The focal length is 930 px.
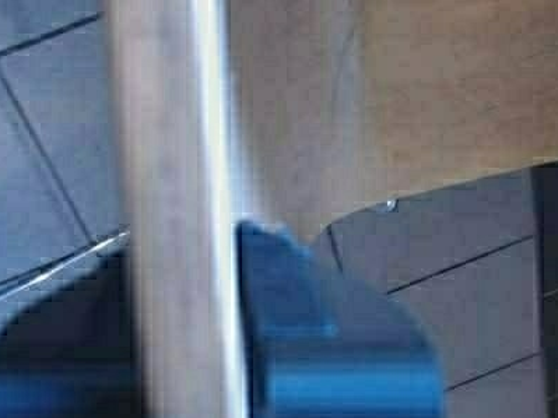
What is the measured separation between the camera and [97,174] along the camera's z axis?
40.04 inches

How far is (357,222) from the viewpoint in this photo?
1165mm

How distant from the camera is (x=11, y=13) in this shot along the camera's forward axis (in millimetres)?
881

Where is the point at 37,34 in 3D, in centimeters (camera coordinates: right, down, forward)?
(-23.7, -17.2, 89.8)

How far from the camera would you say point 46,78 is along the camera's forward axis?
93.2 cm

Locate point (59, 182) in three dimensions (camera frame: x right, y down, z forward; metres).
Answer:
(-0.242, -0.029, 1.010)

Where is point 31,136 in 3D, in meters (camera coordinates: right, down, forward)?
(-0.262, -0.077, 0.967)

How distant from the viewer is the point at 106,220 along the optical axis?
1.054 metres

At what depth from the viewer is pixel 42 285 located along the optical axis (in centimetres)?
108.9

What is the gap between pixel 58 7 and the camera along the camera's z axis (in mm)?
889

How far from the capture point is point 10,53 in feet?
2.968

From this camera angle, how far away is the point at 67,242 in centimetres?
106.1
